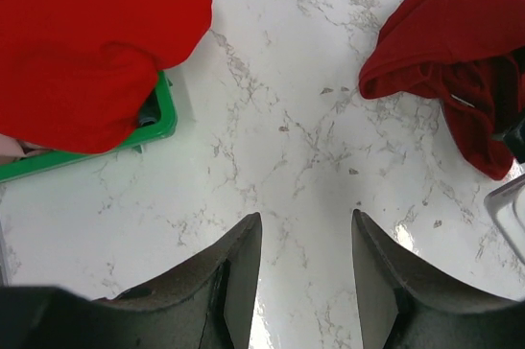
Query: would sliding the gripper to the right take it further from the red shirt at (83, 37)? Write 1 for yes and 0 for no.
Result: 1
Query: Which horizontal direction in the frame should the gripper slide to line up with the crate at (160, 125)?
Result: Left
Query: To get the crate at (160, 125) onto the red shirt at (83, 37), is the required image direction down or up?
Result: Up
